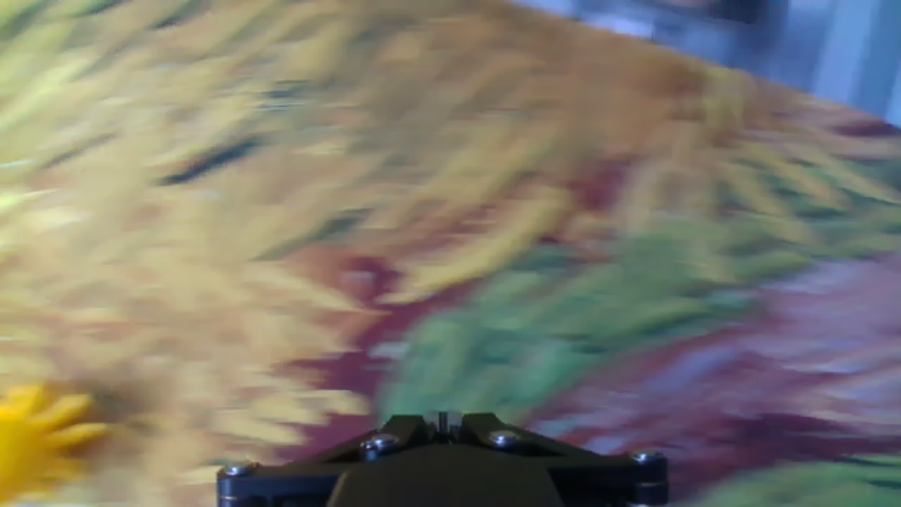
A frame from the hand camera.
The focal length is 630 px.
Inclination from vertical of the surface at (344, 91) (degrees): 90°
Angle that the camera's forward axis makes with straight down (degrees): 3°
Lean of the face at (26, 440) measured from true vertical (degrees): 9°
